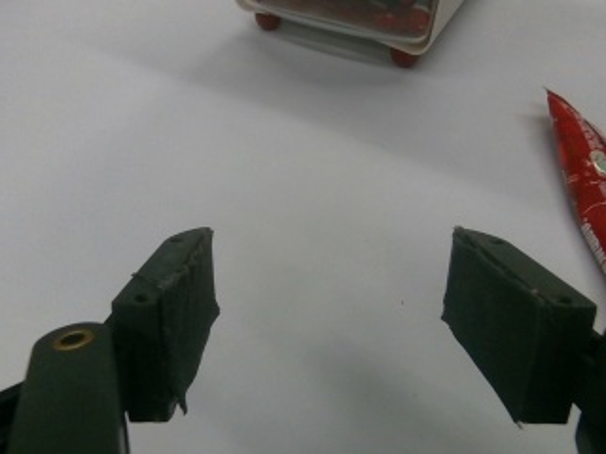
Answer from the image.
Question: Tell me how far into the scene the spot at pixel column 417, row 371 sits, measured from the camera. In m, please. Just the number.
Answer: 0.134

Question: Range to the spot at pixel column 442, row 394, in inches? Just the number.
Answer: 5.1

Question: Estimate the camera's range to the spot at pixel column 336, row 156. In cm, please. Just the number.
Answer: 19.4

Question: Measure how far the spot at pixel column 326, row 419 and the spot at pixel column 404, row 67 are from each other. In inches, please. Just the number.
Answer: 7.5

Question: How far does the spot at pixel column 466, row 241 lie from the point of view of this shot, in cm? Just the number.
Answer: 9.1

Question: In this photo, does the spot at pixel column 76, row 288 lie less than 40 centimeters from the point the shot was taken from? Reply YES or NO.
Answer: YES

